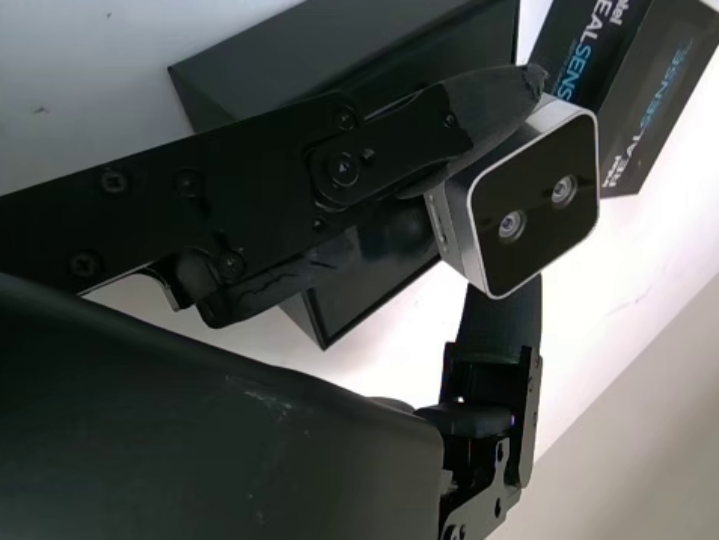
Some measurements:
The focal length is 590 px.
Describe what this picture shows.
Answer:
A black robot gripper is at a small silver camera with two lenses on its dark front, with black boxes on a white surface behind it.
which of the box @ (361, 77) and the surface at (165, 82) does the camera see from farther away
Answer:
The surface at (165, 82).
Looking at this photo, what's the depth of the surface at (238, 36)?
Answer:
~13.8 centimeters.
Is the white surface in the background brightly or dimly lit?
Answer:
Brightly lit
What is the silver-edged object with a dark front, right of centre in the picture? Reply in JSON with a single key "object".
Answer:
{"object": "camera"}
Depth-wise, which is further back, the surface at (140, 42) or the surface at (656, 456)?
Answer:
The surface at (656, 456).
